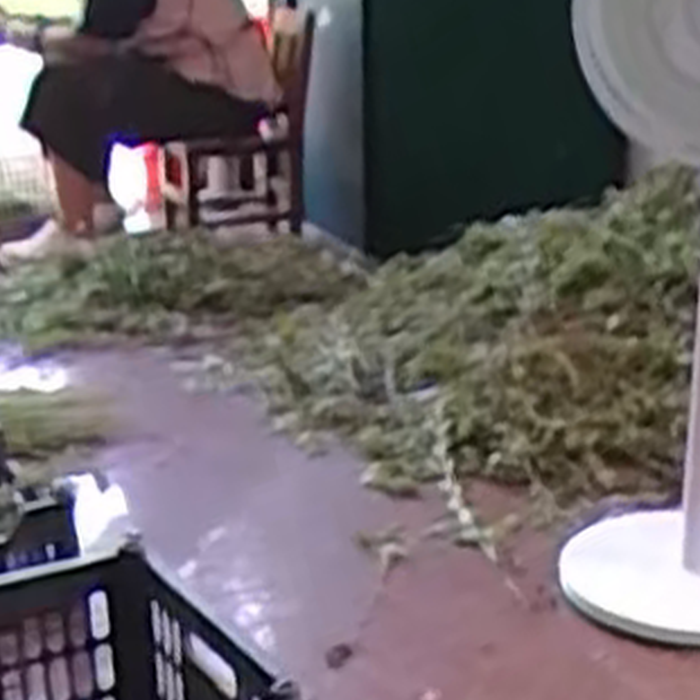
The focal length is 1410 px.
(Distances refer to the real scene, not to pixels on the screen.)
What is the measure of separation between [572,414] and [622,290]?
318 mm

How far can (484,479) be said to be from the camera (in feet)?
7.031

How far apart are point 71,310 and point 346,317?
0.629 m

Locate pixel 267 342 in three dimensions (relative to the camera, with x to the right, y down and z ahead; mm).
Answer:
(-155, -14, 2711)

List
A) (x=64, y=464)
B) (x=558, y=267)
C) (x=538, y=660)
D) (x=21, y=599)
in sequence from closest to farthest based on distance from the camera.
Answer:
(x=21, y=599) < (x=538, y=660) < (x=64, y=464) < (x=558, y=267)

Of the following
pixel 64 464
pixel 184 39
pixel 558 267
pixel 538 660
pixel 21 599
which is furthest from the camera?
pixel 184 39

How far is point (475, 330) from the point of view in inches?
97.24

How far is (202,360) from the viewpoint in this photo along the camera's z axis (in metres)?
2.841

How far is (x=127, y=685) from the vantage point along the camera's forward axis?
1373 millimetres

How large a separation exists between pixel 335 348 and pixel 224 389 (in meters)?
0.266

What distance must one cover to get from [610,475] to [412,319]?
1.805 feet

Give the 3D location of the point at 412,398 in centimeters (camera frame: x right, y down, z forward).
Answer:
(10.5, 8.2, 240.0)

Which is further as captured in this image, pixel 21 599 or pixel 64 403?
pixel 64 403

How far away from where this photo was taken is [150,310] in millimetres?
2867

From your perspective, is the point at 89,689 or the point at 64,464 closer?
the point at 89,689

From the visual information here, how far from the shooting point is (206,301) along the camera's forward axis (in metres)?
2.845

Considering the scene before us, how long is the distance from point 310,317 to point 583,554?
986 mm

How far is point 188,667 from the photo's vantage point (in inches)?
50.77

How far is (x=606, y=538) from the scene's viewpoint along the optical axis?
1935 mm

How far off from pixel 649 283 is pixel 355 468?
593 millimetres

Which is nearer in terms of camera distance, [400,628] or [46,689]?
[46,689]

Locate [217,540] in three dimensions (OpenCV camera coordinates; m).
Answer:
(-0.210, 0.304, 2.263)

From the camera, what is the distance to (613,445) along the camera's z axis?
2143mm
